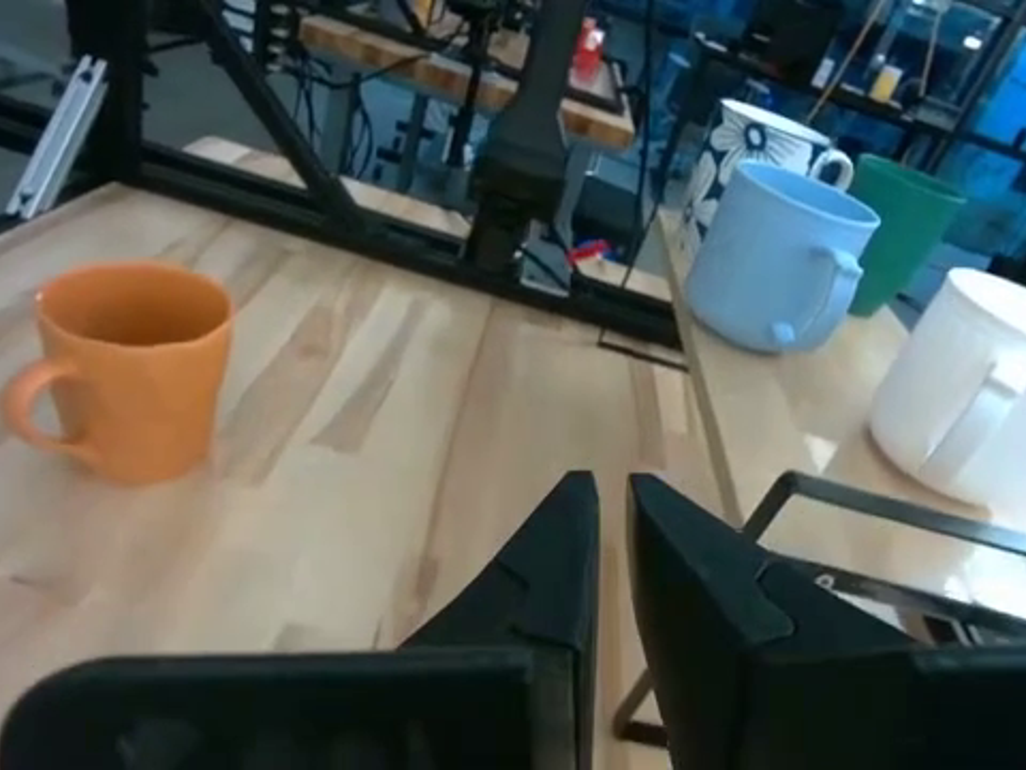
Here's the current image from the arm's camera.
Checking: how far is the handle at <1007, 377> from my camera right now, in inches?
11.1 inches
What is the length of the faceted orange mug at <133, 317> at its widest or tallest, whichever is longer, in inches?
4.5 inches
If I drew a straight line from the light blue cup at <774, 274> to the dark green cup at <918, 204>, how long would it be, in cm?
17.0 centimeters
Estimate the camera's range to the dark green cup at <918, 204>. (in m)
0.465 meters
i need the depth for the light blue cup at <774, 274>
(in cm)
36.9 centimeters
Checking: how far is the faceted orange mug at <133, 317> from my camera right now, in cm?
37.9 centimeters
